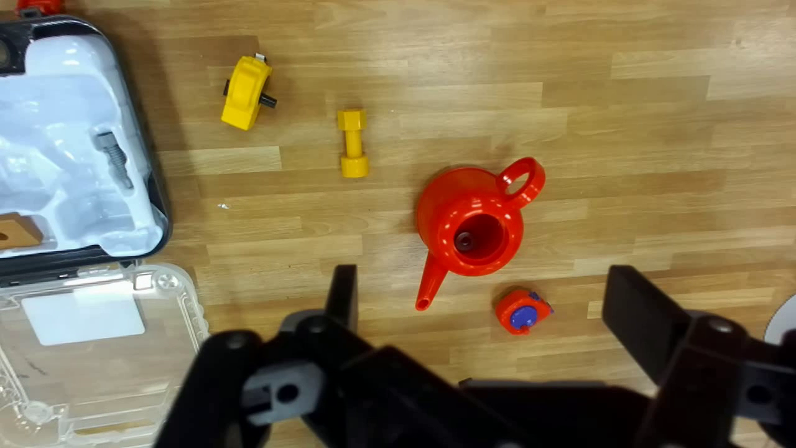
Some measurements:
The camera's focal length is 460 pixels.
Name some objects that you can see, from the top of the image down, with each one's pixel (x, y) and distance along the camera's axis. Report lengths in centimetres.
- gray plastic screw: [117, 158]; 41.7 cm
- yellow toy dumbbell: [354, 163]; 46.2 cm
- red plastic part: [481, 203]; 43.5 cm
- red plastic part: [517, 299]; 54.1 cm
- clear plastic lid: [101, 357]; 54.6 cm

